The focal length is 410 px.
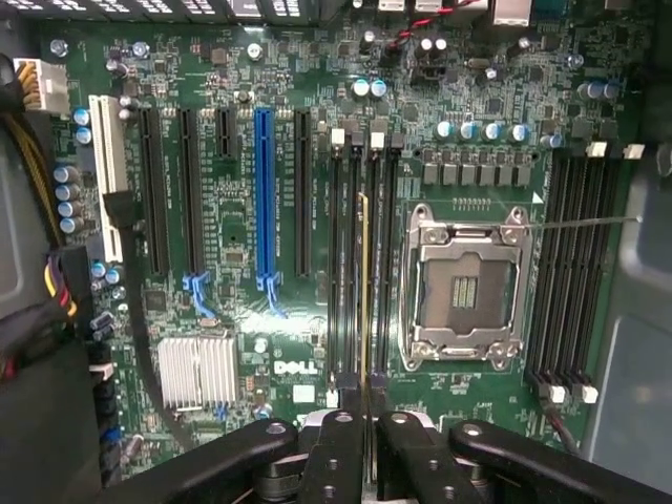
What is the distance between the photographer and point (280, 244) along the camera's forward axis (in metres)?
0.238

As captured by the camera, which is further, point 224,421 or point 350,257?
point 224,421

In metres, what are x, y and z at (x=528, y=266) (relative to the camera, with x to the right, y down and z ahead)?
(0.115, 0.005, 0.244)

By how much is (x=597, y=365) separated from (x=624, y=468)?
0.059 meters

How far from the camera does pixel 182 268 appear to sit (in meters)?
0.240

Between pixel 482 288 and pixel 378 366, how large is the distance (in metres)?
0.079

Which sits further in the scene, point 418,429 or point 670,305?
point 670,305

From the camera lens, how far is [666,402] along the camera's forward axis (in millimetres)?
213

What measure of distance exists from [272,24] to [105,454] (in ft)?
0.882

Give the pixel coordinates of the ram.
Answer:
[363, 294]

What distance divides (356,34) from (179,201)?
0.432ft

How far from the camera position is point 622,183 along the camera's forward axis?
0.774 ft

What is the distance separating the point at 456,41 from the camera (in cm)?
21.7

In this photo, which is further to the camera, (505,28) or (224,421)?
(224,421)

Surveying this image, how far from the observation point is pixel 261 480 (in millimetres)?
93

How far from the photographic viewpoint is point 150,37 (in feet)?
0.697

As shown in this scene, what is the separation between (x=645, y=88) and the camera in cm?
22.5

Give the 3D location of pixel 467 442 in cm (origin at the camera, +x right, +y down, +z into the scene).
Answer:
(3.0, 4.2, 9.4)
